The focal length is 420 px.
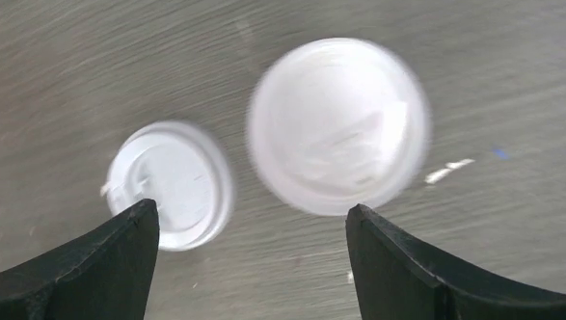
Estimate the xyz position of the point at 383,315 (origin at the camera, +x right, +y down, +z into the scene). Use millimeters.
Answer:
(26, 41, 110)

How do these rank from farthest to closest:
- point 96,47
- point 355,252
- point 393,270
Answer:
point 96,47 > point 355,252 > point 393,270

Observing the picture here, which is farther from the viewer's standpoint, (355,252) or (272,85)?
(272,85)

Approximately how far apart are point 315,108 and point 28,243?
0.858 ft

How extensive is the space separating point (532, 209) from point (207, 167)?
0.190 metres

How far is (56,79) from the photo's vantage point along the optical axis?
0.294 m

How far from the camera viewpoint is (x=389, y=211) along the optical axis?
0.845ft

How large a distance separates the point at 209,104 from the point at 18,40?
0.519 ft

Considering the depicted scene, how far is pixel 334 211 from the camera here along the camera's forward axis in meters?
0.243

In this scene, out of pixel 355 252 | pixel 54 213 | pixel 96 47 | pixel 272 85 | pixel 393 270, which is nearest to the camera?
pixel 393 270

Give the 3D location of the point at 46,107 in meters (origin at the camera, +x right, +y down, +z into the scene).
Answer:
(-0.176, -0.039, 0.300)

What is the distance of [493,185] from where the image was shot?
0.242 meters

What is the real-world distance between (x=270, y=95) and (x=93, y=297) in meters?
0.158

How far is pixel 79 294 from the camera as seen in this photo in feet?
0.273

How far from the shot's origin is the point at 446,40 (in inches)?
9.27

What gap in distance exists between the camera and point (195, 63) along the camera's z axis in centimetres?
26.9

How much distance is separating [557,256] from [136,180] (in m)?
0.259

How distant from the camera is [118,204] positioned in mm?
277

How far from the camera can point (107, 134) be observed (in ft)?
0.958

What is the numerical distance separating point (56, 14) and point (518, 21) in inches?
11.51

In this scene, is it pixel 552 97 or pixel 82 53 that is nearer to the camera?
pixel 552 97

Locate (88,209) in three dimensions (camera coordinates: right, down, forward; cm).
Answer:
(-14.7, 3.8, 30.6)

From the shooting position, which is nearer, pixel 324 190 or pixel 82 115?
pixel 324 190
